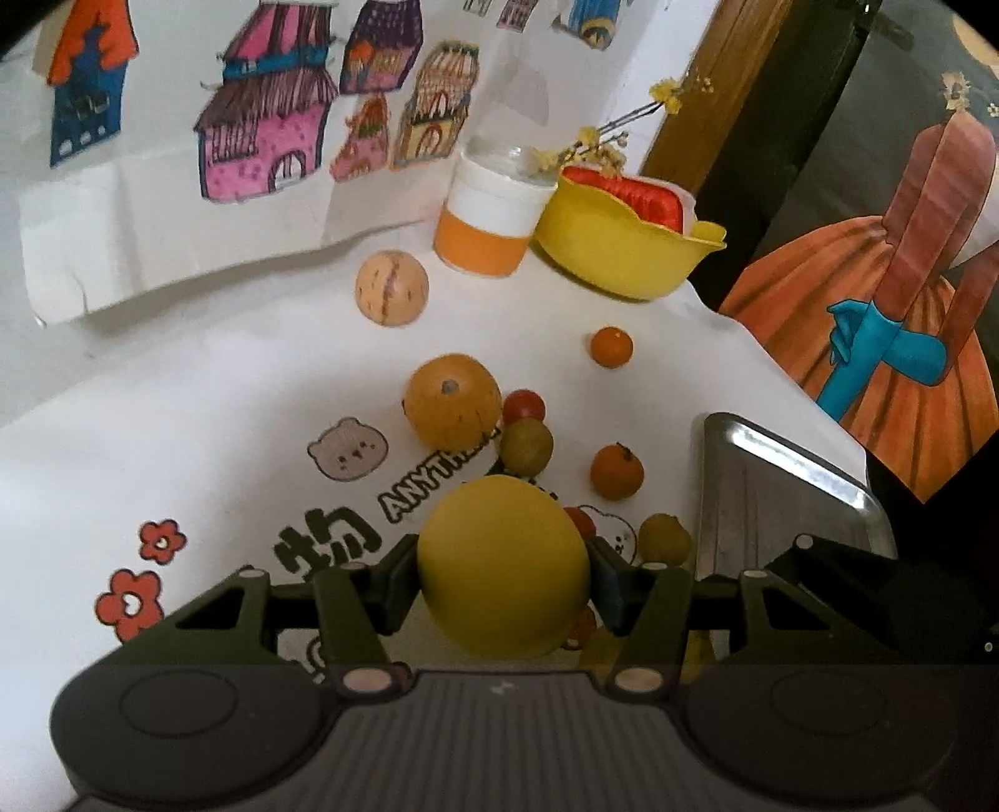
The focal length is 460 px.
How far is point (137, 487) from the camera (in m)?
0.15
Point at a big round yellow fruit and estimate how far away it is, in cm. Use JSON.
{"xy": [501, 556], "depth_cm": 11.3}
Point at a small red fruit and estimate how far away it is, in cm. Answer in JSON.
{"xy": [522, 404], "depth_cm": 24.6}
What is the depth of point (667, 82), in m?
0.29
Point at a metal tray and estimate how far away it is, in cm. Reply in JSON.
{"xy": [768, 491], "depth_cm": 29.7}
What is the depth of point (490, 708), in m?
0.05
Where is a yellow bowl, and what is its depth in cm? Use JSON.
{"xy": [591, 232], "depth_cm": 37.2}
